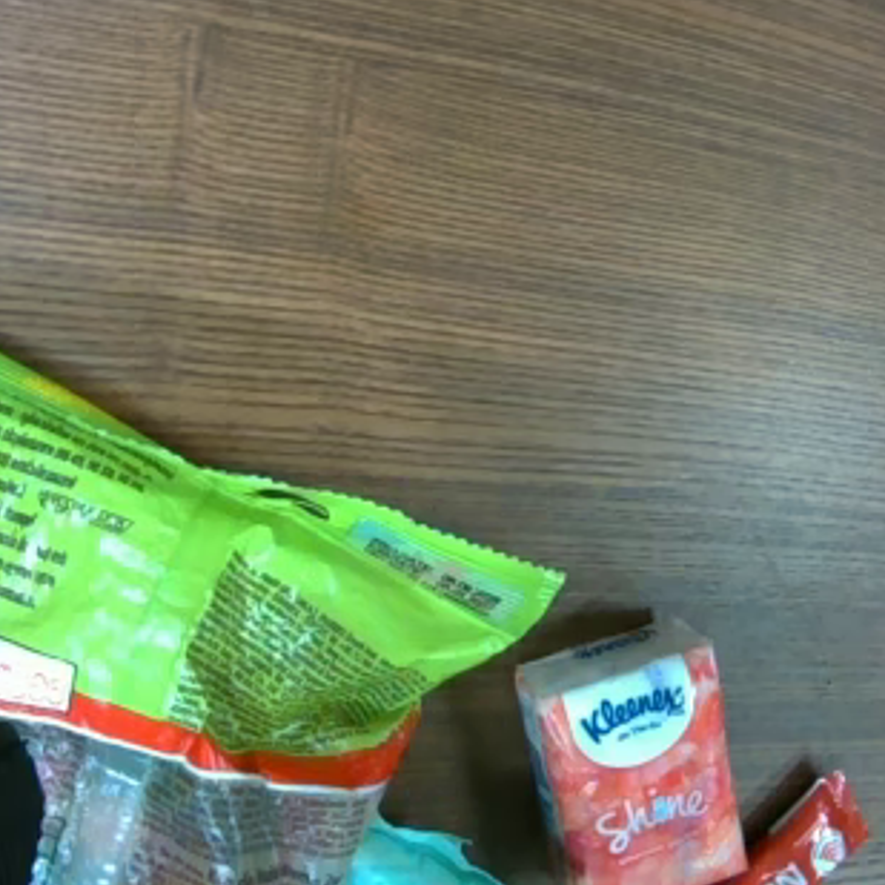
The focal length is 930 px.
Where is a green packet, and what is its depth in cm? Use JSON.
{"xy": [147, 600], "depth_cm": 18.3}
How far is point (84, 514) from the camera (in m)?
0.185
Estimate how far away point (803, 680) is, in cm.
30.2
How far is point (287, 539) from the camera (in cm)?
19.5
